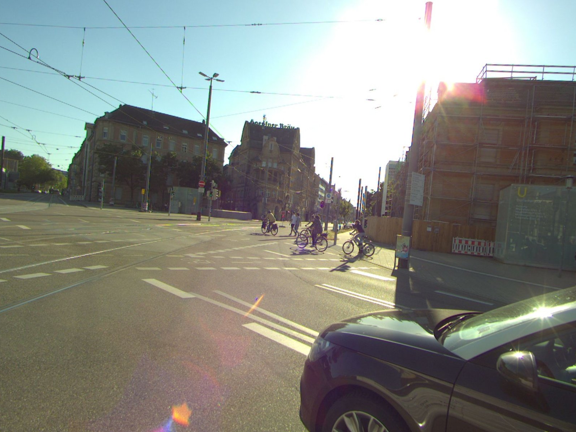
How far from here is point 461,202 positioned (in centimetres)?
2693

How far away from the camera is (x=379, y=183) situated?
71721 mm

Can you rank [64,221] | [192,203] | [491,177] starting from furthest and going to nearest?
[192,203] → [491,177] → [64,221]

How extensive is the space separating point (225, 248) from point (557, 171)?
24824 millimetres

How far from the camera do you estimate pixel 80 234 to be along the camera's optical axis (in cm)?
1397

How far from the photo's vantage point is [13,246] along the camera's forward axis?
9427mm

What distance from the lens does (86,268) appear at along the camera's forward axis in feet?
24.3

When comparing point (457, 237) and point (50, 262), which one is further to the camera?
point (457, 237)

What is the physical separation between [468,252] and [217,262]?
18682 mm

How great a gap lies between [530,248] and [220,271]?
671 inches

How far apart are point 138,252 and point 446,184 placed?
23973 mm

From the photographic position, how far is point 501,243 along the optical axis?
63.4 feet

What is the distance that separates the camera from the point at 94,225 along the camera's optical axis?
18.6 meters

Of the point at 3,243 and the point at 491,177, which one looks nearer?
the point at 3,243

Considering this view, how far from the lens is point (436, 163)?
89.8 feet

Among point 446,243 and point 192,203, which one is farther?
point 192,203

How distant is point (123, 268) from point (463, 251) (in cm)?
2115

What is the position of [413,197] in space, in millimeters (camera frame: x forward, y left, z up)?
(14065, -5057, 704)

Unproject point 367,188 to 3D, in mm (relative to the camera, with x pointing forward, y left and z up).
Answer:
(18344, -4128, 1394)

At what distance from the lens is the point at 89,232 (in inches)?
586

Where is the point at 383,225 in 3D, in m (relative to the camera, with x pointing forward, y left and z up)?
(27.67, -7.59, -0.74)

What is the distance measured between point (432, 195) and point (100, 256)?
23.4 m

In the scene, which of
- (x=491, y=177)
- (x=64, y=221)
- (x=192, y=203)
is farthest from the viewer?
(x=192, y=203)
